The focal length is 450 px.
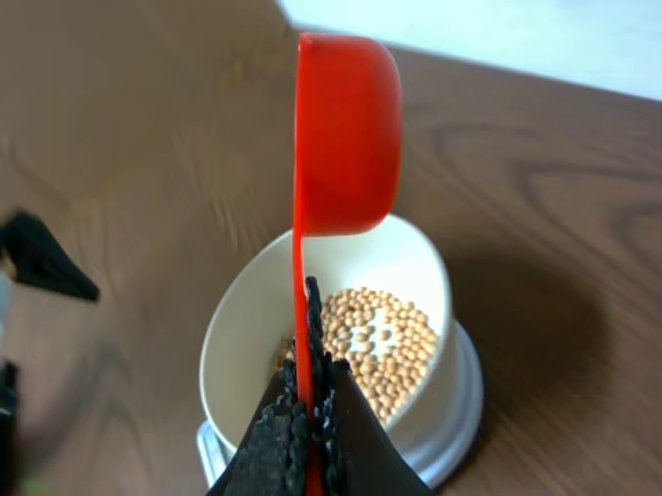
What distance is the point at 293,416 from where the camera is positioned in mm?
75

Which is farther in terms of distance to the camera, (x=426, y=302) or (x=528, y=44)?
(x=528, y=44)

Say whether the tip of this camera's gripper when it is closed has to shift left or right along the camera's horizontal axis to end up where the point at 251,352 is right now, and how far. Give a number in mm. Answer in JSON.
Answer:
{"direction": "left", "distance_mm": 51}

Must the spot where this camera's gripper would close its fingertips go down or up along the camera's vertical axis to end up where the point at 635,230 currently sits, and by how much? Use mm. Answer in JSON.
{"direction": "up", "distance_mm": 46}

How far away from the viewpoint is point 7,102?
76.5 centimetres

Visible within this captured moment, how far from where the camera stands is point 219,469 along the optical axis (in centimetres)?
34.2

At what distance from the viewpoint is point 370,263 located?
0.325m

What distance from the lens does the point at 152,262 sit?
618 millimetres

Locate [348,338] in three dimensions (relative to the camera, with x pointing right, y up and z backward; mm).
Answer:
(12, -65, -322)

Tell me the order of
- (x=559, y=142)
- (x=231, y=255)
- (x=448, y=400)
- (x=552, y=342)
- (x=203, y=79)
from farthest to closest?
(x=203, y=79) > (x=231, y=255) > (x=559, y=142) > (x=552, y=342) > (x=448, y=400)

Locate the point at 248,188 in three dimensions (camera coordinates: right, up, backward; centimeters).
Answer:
(-11.3, 8.2, -60.8)

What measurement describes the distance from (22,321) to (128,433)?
439 millimetres

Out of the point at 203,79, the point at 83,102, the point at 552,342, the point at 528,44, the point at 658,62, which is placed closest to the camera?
the point at 552,342

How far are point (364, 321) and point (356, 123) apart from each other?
23.1cm

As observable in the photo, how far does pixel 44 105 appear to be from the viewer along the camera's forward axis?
0.790 meters

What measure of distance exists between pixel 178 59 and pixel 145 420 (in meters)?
0.700

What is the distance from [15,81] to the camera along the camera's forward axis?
75.5cm

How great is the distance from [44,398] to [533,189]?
2.008 ft

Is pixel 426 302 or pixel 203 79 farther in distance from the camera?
pixel 203 79

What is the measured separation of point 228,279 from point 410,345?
27.4cm

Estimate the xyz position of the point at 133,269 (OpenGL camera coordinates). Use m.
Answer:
(-0.290, -0.031, -0.636)

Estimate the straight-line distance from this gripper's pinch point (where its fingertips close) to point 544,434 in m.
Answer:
0.228

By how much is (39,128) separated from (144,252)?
15.50 inches

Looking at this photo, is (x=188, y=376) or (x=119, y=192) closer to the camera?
(x=188, y=376)

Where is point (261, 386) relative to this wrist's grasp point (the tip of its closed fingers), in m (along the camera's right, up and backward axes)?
(-0.042, -0.063, -0.219)

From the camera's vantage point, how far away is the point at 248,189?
1.985ft

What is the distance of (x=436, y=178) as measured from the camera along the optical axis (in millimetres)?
440
